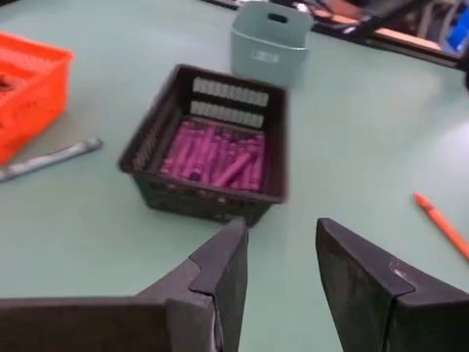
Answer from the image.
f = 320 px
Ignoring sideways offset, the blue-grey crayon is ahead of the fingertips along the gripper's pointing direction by 0.14 m.
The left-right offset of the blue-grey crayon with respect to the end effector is 0.18 m left.
